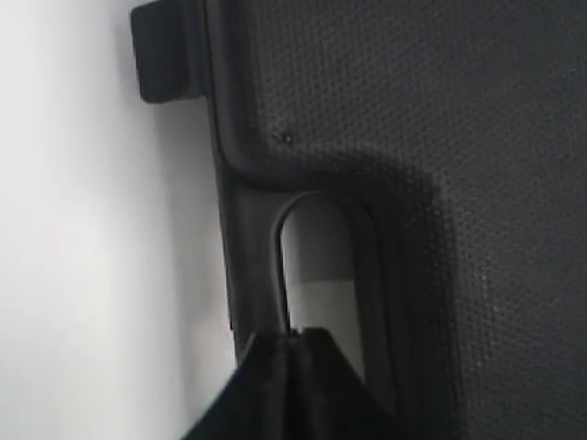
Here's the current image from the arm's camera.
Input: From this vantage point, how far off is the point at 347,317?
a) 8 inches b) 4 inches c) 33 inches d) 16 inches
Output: a) 8 inches
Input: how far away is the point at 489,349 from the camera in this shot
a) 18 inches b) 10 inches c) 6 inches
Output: c) 6 inches
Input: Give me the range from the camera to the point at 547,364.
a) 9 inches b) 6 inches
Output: b) 6 inches
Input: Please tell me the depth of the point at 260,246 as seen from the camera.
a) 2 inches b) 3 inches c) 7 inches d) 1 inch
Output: c) 7 inches
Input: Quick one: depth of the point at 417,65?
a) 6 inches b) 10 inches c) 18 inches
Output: a) 6 inches
